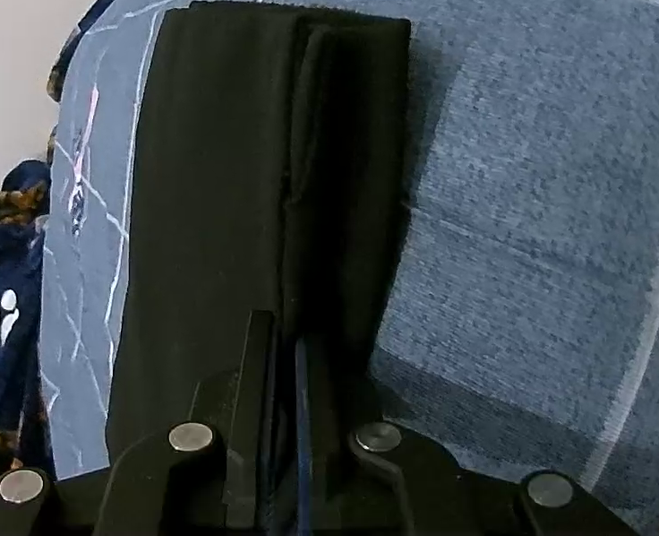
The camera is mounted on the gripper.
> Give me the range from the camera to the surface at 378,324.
I'd say 0.107 m.
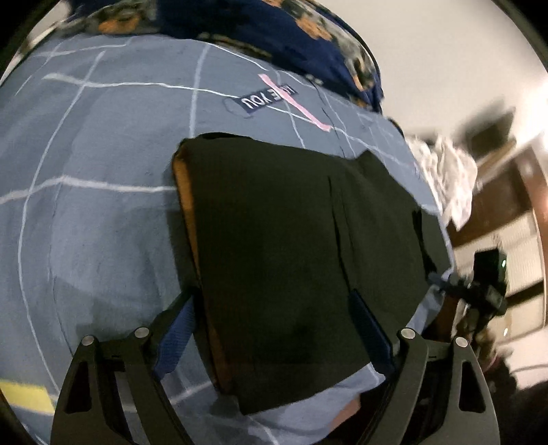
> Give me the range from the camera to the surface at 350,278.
I'd say 0.152 m.
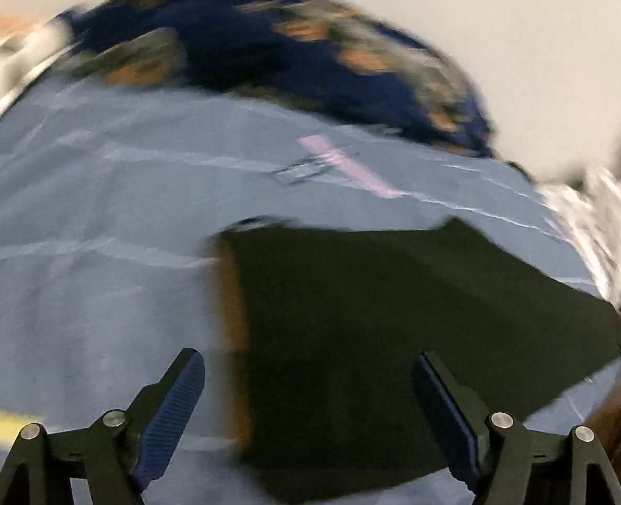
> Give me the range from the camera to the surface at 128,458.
I'd say 0.055 m.
